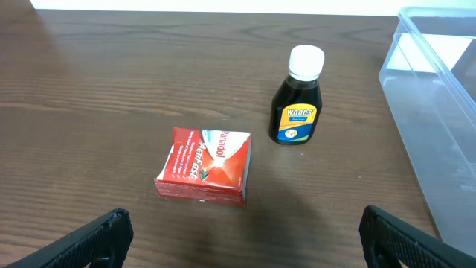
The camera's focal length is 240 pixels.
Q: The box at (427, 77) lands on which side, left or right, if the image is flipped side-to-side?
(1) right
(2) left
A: 2
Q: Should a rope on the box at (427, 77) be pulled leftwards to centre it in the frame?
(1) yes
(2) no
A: 1
